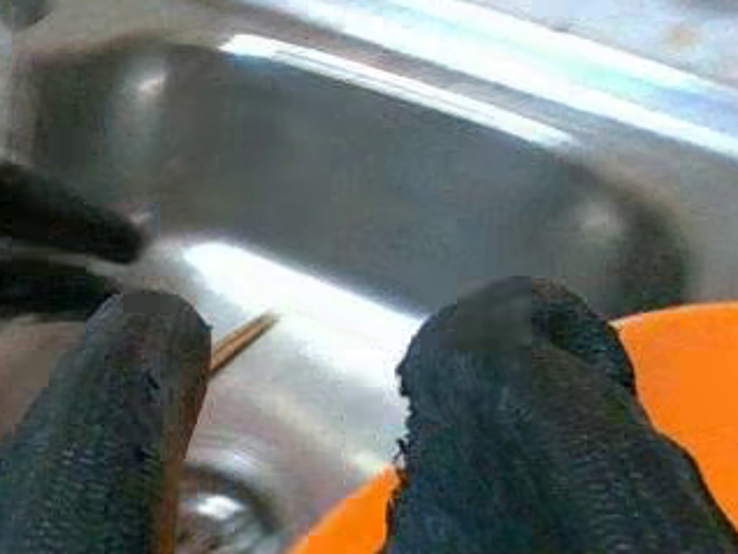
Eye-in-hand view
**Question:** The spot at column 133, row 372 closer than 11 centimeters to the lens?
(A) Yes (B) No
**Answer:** (A)

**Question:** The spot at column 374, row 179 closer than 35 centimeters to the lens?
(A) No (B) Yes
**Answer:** (A)

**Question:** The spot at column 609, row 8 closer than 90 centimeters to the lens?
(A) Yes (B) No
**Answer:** (A)

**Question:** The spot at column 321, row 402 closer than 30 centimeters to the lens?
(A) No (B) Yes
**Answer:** (A)

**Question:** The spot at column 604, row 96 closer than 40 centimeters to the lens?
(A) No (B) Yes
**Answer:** (A)

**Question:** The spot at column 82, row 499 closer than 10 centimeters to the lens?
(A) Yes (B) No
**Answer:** (A)

